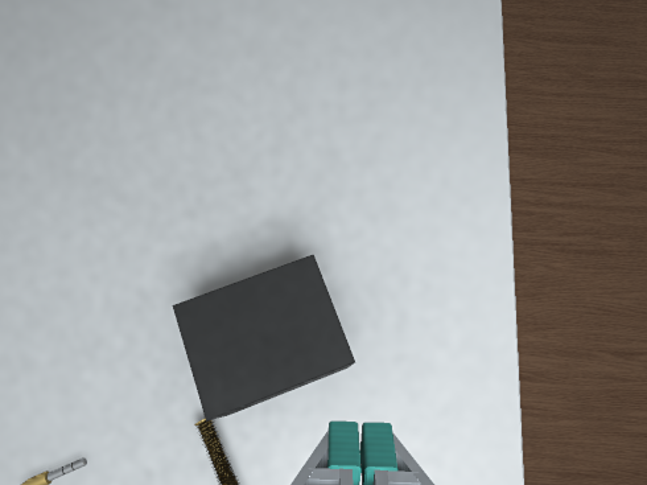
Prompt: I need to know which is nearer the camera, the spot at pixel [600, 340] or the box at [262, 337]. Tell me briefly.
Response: Going with the box at [262, 337].

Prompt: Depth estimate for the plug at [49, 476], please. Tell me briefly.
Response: Approximately 39.2 cm.

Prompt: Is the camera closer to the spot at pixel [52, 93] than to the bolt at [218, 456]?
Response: No.

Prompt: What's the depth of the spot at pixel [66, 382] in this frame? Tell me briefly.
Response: Somewhere near 42.0 cm.

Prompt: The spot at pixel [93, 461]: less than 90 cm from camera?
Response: Yes.

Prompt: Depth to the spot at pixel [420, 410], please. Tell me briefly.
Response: Estimated at 41.8 cm.

